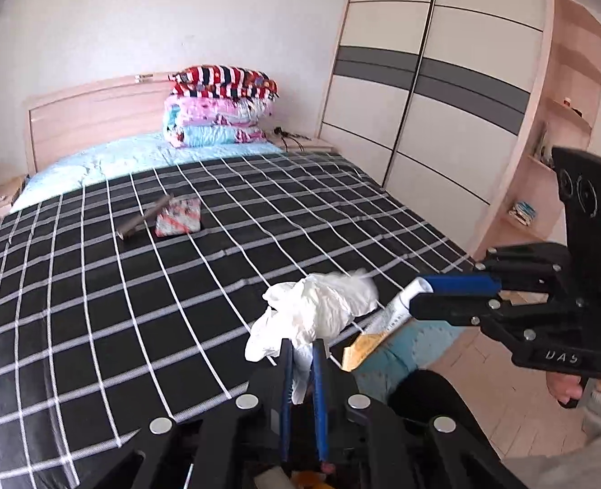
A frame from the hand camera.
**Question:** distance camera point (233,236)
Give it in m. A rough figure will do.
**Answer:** The distance from the camera to point (233,236) is 0.35 m.

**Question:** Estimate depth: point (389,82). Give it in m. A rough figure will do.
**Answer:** Along the camera's viewing axis, point (389,82) is 1.75 m out.

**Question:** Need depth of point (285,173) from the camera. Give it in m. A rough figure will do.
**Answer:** The estimated depth of point (285,173) from the camera is 0.54 m.

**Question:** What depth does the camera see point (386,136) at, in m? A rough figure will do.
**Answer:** Looking through the camera, point (386,136) is about 1.93 m away.

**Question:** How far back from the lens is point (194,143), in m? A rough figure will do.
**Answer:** The depth of point (194,143) is 1.47 m.

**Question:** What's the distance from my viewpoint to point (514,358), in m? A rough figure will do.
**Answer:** The range from the camera to point (514,358) is 0.10 m.

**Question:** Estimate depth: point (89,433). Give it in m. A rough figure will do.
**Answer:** The camera sees point (89,433) at a depth of 0.12 m.

